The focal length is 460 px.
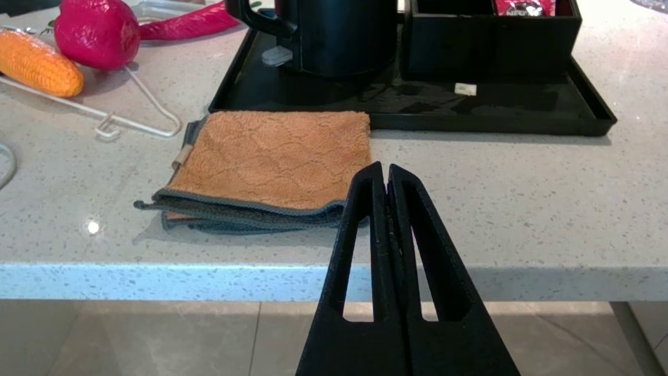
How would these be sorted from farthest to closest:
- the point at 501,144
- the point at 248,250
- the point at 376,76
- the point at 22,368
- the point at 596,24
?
the point at 22,368
the point at 596,24
the point at 376,76
the point at 501,144
the point at 248,250

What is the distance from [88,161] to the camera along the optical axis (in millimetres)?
379

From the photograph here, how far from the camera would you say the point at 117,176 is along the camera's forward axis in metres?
0.362

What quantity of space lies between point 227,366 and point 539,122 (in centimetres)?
102.6

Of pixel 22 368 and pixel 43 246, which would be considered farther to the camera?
pixel 22 368

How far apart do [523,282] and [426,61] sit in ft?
0.875

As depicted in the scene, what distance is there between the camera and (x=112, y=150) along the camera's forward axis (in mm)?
389

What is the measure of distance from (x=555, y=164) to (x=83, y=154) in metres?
0.389

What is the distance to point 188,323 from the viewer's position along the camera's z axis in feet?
4.145

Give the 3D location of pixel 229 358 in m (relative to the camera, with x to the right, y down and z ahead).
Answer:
(-0.270, 0.443, 1.183)

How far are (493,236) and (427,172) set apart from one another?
0.080m

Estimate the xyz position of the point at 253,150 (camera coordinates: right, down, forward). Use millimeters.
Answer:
(-61, -29, 356)

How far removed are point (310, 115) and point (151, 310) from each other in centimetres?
111.0

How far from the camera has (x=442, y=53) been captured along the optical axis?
473 mm

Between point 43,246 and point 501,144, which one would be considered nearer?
point 43,246

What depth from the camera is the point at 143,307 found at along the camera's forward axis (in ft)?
4.261

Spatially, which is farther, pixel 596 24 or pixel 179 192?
pixel 596 24

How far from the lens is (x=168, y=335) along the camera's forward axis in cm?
123.6

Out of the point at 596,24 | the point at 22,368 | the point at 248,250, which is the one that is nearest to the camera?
the point at 248,250

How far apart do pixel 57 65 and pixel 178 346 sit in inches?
37.56

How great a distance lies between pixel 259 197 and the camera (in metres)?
0.313

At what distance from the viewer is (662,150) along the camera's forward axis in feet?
1.278

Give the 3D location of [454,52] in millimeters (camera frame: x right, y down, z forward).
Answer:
(124, -138, 471)
